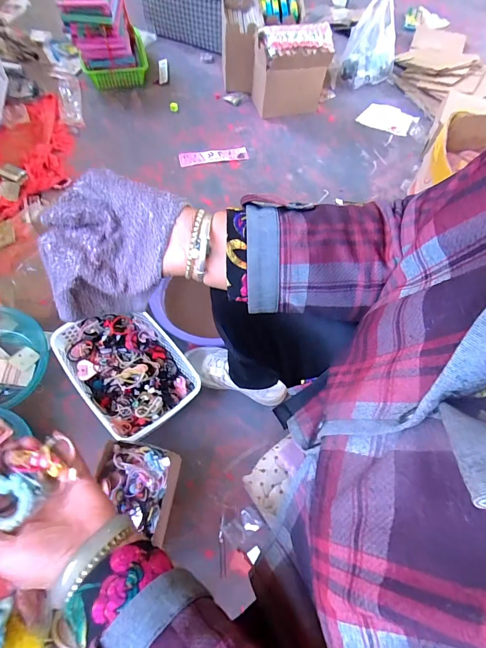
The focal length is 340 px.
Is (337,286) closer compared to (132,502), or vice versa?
(337,286)

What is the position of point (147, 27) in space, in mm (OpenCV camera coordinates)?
(-433, -1340, 1513)

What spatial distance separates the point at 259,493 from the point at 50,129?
4.304ft

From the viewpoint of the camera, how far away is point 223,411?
78.0 centimetres

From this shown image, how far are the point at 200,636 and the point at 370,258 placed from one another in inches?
12.19

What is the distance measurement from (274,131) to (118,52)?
69.4 cm

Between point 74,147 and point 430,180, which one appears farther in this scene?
point 74,147

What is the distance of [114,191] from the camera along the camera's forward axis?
1.005 ft

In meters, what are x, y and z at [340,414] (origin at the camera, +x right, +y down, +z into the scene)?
(0.066, 0.062, 0.233)

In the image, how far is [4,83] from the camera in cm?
116.6

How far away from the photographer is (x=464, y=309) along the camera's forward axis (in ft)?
0.590

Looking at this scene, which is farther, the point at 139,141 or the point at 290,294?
the point at 139,141

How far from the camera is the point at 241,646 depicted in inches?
9.43

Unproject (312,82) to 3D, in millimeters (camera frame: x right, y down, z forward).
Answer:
(253, -881, 1222)

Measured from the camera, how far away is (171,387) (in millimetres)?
745

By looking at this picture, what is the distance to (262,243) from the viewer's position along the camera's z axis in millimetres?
295

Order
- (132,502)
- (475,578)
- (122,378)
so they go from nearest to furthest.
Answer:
1. (475,578)
2. (132,502)
3. (122,378)

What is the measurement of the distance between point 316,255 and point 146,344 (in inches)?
21.91

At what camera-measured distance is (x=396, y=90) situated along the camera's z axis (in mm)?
1403

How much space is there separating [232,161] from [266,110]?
1.065 feet

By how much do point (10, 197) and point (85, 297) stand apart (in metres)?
0.938

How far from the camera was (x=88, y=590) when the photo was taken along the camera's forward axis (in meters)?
0.254

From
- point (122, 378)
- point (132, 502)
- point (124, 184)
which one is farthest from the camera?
point (122, 378)
